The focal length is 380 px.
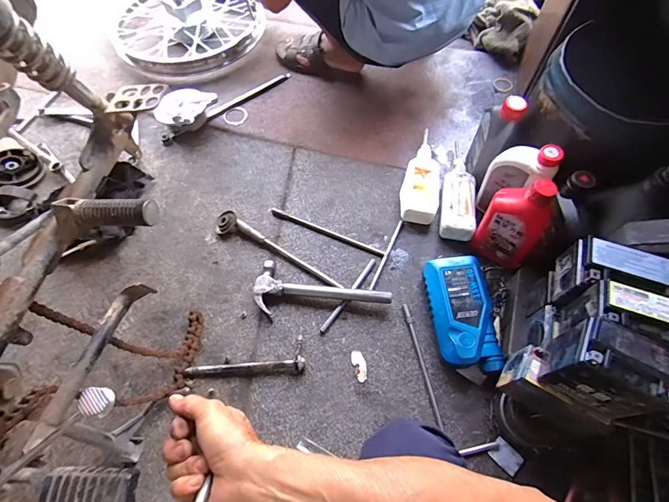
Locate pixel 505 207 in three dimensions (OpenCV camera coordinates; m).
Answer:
(0.320, -0.082, 0.696)

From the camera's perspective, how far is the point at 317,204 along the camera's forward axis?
91.3cm

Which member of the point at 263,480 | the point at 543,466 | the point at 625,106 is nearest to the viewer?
the point at 263,480

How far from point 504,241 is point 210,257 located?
63.6 cm

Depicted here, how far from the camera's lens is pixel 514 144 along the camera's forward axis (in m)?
0.809

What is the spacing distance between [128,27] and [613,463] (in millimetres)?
1690

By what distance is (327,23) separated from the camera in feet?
2.952

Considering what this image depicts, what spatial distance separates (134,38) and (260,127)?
0.560 metres

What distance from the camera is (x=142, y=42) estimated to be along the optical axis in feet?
3.882

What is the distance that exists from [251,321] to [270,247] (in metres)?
0.171

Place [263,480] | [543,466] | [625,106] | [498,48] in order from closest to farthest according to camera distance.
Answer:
[263,480]
[543,466]
[625,106]
[498,48]

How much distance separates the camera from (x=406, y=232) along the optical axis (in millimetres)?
879

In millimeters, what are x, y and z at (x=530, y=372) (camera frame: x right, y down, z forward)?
(300, 186, 568)

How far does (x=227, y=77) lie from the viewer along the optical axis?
1136 millimetres

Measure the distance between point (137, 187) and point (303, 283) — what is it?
48.8 cm

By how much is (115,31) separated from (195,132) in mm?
531

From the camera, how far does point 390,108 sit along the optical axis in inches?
42.70

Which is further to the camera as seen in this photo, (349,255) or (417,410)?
(349,255)

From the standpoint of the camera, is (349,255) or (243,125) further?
(243,125)

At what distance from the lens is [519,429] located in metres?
0.645

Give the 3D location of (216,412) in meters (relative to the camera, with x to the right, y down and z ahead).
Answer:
(-0.102, 0.140, 0.327)

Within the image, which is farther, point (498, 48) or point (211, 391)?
point (498, 48)

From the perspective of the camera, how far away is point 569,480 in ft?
2.102
